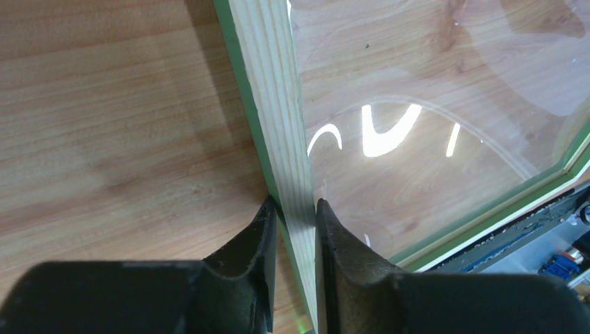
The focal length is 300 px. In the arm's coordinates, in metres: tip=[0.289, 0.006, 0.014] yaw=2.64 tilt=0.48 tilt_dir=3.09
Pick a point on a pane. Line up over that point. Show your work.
Pane: pixel (445, 83)
Where the gripper would land: (297, 205)
Offset right in the image ≈ 0.089 m
Offset up in the image ≈ 0.045 m
Image right, in the arm's axes = (cos(yaw), sin(yaw)) = (cos(2.64), sin(2.64)) = (-0.877, 0.481)
Image up, in the arm's axes = (-sin(yaw), cos(yaw)) = (-0.481, -0.877)
Move = offset right × image right + offset up × image up = 0.089 × (-0.877, 0.481) + 0.045 × (-0.481, -0.877) = (-0.100, 0.003) m
Goal = tip + move = (0.289, 0.006) + (-0.100, 0.003) = (0.189, 0.009) m
Length of the move = √((-0.100)² + 0.003²) = 0.100 m
Lined up before moving (within 0.02 m)? 0.100 ≥ 0.02, so no
